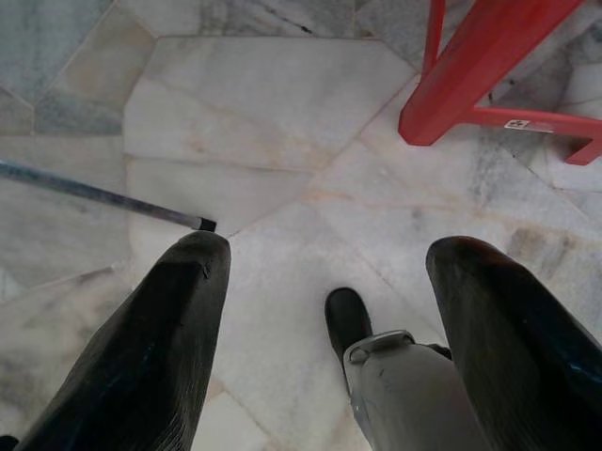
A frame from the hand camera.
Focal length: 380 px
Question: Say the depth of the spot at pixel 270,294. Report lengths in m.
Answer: About 0.653 metres.

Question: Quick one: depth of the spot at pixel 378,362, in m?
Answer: Close to 0.325 metres.

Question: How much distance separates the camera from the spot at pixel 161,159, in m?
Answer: Maybe 0.683 metres.

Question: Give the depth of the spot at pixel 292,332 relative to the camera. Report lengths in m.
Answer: 0.645 metres from the camera.

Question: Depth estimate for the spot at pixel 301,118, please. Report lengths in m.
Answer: The depth is 0.682 metres.

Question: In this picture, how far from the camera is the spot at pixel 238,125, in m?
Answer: I'd estimate 0.685 metres.

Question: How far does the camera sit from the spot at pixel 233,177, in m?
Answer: Close to 0.675 metres.

